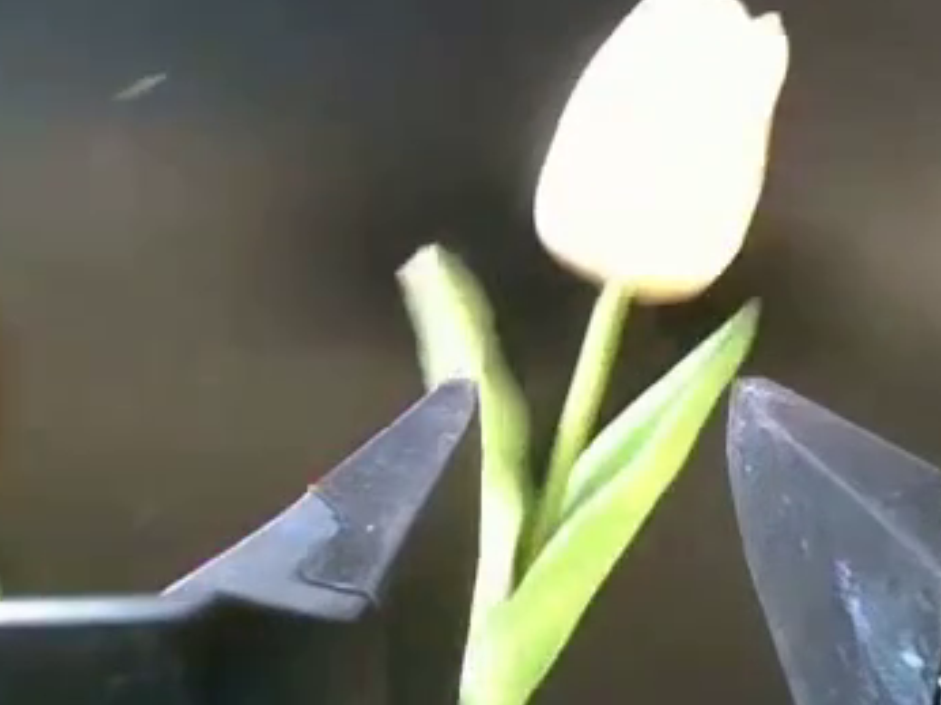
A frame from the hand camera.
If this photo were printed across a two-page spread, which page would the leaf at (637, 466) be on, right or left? Right
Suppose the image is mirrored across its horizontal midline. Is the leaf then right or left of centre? Right
